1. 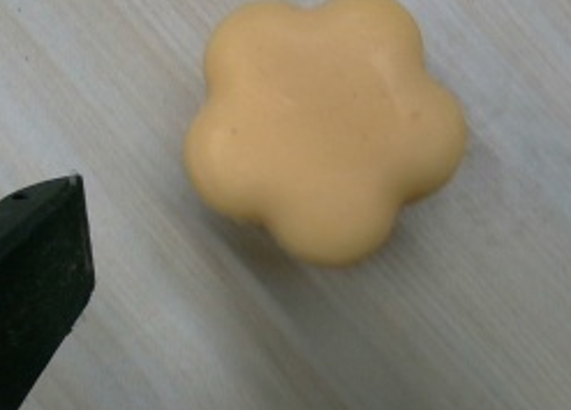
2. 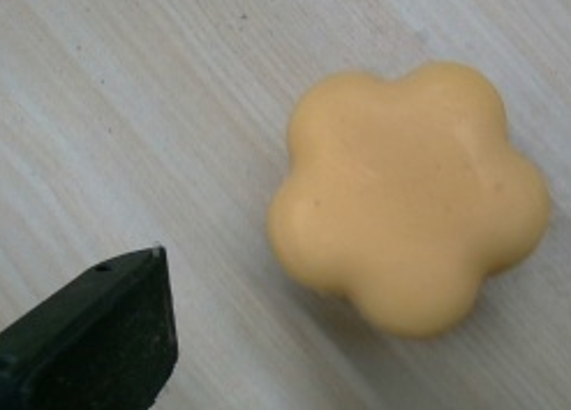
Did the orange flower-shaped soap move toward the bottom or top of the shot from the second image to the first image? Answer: top
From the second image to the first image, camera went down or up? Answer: down
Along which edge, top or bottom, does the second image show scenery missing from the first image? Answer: top
